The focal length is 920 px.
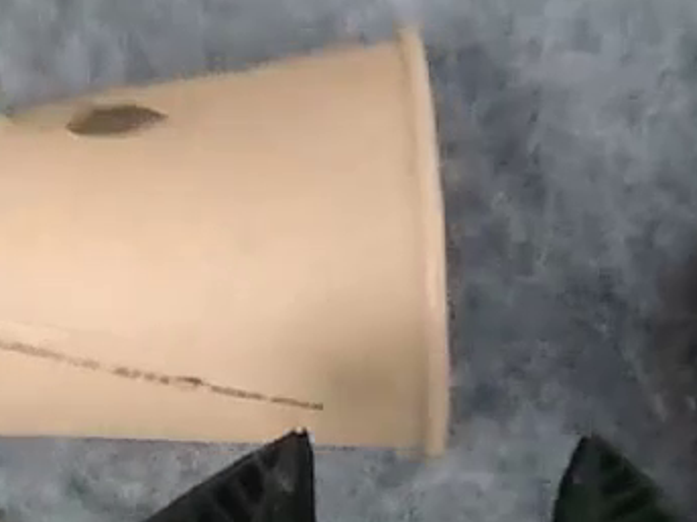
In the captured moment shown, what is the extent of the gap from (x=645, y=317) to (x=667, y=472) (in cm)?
3.6

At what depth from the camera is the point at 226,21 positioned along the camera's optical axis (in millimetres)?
190

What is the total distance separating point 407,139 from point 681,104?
0.10 m

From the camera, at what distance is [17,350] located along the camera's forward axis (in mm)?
136

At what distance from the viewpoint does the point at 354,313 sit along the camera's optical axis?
0.13m

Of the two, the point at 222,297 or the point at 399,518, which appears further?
the point at 399,518

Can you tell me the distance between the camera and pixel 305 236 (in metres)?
0.13

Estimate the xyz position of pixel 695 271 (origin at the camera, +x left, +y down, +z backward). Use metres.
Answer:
(-0.078, 0.002, -0.207)

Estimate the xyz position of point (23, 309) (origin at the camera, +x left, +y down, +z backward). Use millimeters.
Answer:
(47, 7, -133)

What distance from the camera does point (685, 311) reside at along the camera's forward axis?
0.21m

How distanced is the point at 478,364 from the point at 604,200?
4.6 centimetres

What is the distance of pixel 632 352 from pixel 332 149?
0.349 feet

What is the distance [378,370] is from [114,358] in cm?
3.9

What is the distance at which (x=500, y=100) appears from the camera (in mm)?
199

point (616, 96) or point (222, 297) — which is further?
point (616, 96)

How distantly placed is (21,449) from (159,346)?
70 millimetres

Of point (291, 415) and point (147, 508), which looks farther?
point (147, 508)

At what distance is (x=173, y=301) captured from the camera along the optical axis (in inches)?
5.21

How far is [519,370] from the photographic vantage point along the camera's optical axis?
202 millimetres

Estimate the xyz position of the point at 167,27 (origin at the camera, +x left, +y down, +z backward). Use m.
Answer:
(0.036, -0.047, -0.189)

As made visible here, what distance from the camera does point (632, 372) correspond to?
206 mm
